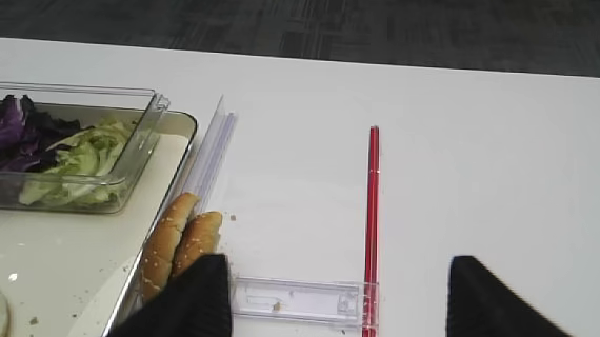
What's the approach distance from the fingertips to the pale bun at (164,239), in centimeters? 19.9 centimeters
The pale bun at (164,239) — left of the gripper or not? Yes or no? yes
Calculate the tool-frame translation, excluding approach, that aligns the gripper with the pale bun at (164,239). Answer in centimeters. left 11.5 centimeters, then down 10.5 centimeters
